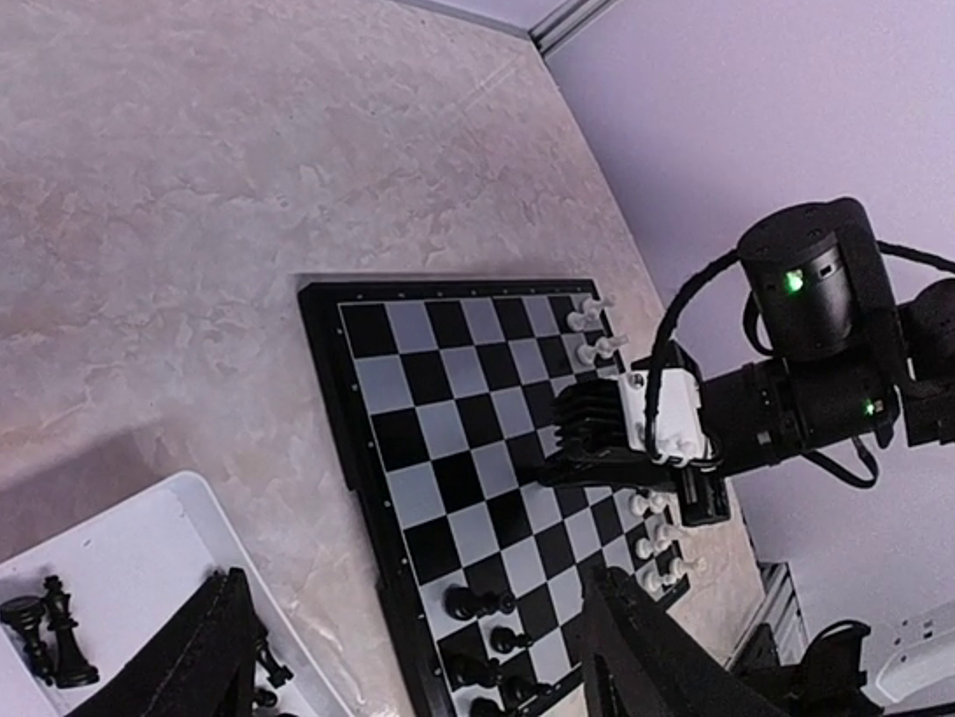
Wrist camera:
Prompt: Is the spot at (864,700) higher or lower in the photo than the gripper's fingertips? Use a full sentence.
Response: In the photo, the spot at (864,700) appears lower than the gripper's fingertips.

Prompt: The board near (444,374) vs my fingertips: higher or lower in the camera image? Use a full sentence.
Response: The board near (444,374) is higher in the camera image.

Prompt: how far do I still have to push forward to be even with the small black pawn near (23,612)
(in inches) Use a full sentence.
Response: Moving straight along its axis, the tool tip reaches the level of the small black pawn near (23,612) after 2.0 in.

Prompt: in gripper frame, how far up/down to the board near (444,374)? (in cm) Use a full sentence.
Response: The up/down move of the end effector in its own frame that lines it up with the board near (444,374) is 11.5 cm down.

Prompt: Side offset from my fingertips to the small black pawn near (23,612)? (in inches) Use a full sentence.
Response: The side offset from the fingertips to the small black pawn near (23,612) works out to 5.8 in to the left.

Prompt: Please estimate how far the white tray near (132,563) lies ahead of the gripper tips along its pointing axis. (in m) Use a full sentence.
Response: The forward offset of the white tray near (132,563) from the gripper's fingertips along the gripper's pointing direction is 0.096 m.

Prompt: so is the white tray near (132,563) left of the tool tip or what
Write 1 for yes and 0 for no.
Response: 1

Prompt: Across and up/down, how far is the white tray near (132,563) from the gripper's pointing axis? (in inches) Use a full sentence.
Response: The in-plane displacement from the gripper axis to the white tray near (132,563) amounts to 4.7 in to the left and 4.6 in down.

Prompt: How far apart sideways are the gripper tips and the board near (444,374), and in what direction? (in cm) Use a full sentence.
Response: To be in line with the board near (444,374), the fingertips should slide 2.1 cm to the right.

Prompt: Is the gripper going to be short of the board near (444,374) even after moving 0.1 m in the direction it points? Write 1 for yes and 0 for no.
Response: 1

